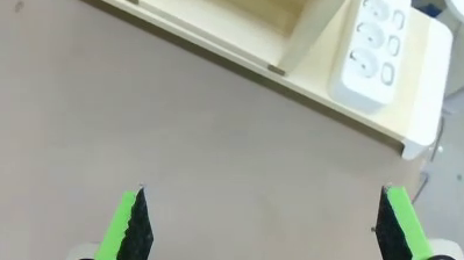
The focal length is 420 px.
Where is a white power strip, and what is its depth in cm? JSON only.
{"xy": [364, 77], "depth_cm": 47.1}
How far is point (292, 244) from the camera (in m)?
0.471
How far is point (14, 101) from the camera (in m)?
0.457
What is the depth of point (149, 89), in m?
0.503
